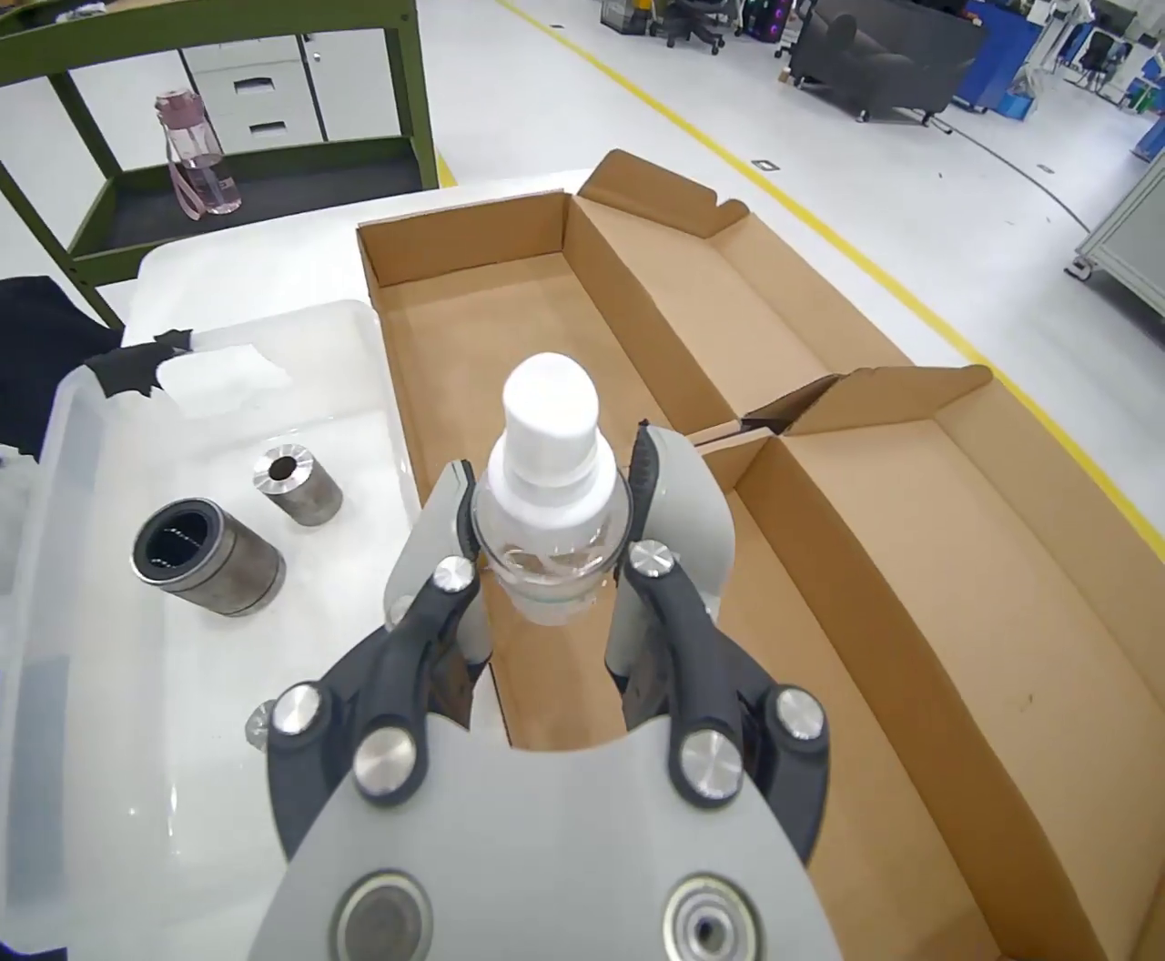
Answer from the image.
Scanning the image like a line of English text, which would you come to first, the white cap @ (551, 397) or the dark linear bearing @ (204, 560)?
Answer:
The dark linear bearing.
If the white cap @ (551, 397) and the steel bushing @ (295, 482) were towed in a line straight toward the camera, would the white cap @ (551, 397) be in front?
Answer:
Yes.
Assuming the white cap @ (551, 397) and the steel bushing @ (295, 482) were identical in real size, which would cover fewer pixels, the white cap @ (551, 397) or the steel bushing @ (295, 482)?
Answer:
The steel bushing.
Trimming the picture from its left side, which would disappear sooner: the white cap @ (551, 397) or the dark linear bearing @ (204, 560)?
Answer:
The dark linear bearing.
